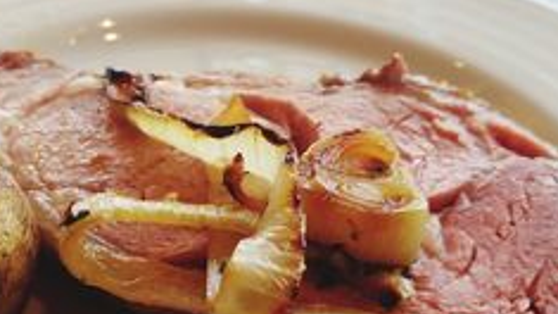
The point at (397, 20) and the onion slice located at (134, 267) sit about 15.2cm from each other.
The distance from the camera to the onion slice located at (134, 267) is 32.3cm.
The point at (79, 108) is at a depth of 37.2cm.
